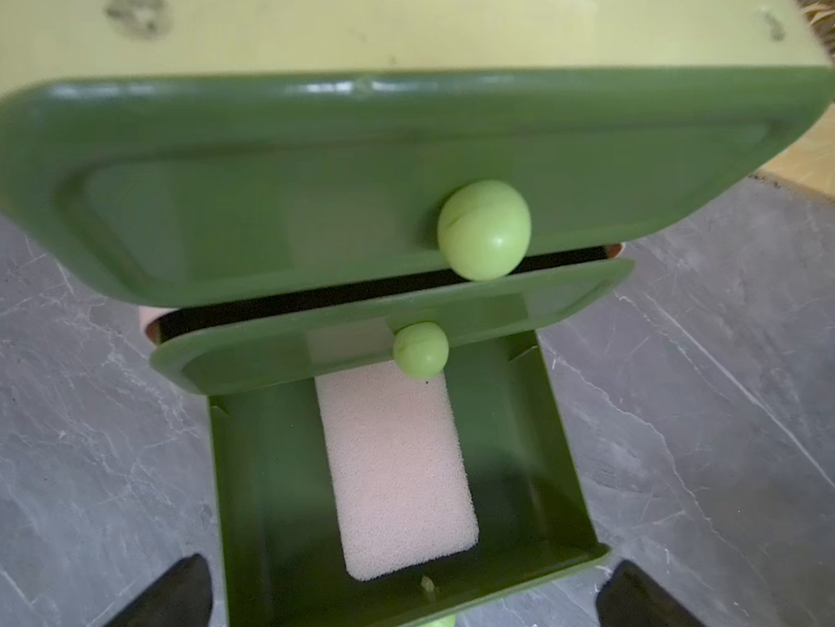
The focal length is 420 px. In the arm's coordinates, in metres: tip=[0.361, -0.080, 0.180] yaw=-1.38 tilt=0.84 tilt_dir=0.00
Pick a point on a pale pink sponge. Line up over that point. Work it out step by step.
Pale pink sponge: pixel (396, 468)
Where the gripper would land: (348, 545)
Offset right in the picture: about 0.024 m
Offset up in the picture: about 0.034 m
Picture right, in the arm's axes = (cos(yaw), sin(yaw)) = (cos(-1.38), sin(-1.38)) = (0.190, -0.982)
Picture up, in the arm's axes = (-sin(yaw), cos(yaw)) = (0.982, 0.190)
Move = offset right * picture right + offset up * picture up = 0.024 * (0.190, -0.982) + 0.034 * (0.982, 0.190) = (0.038, -0.017) m
Target = tip + move = (0.361, -0.080) + (0.038, -0.017) = (0.399, -0.097) m
Length of the move = sqrt(0.038^2 + (-0.017)^2) = 0.042 m
Lined up already (within 0.02 m)? 0.042 >= 0.02, so no
